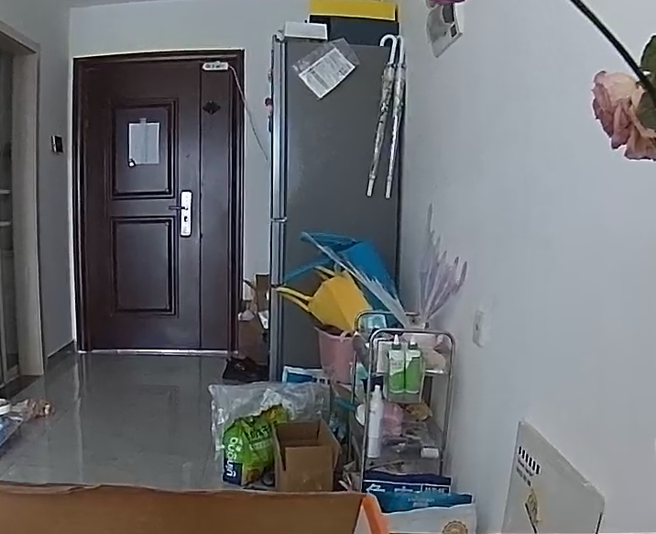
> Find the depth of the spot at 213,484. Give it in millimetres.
2452 millimetres from the camera.
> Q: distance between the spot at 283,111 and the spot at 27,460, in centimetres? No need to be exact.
About 185 centimetres, straight-line.
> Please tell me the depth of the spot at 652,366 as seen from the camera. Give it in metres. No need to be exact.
Roughly 0.93 metres from the viewpoint.
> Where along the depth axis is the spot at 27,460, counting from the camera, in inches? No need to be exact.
It's roughly 102 inches from the lens.
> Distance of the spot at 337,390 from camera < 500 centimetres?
Yes
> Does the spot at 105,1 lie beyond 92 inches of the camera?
Yes
